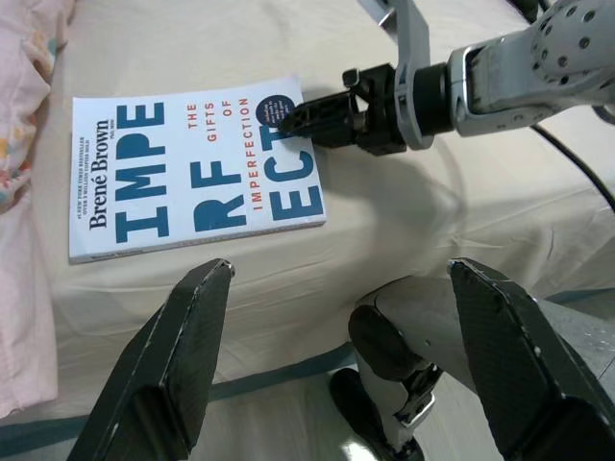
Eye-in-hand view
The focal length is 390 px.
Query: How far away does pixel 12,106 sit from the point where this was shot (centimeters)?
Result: About 32.2cm
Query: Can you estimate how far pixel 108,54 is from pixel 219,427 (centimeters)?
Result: About 56.9cm
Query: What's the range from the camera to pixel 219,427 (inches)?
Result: About 25.1in
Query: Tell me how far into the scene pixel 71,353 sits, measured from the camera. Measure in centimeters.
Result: About 31.5cm
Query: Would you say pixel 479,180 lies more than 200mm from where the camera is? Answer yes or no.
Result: Yes
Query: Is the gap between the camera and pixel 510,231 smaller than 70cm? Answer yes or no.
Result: Yes
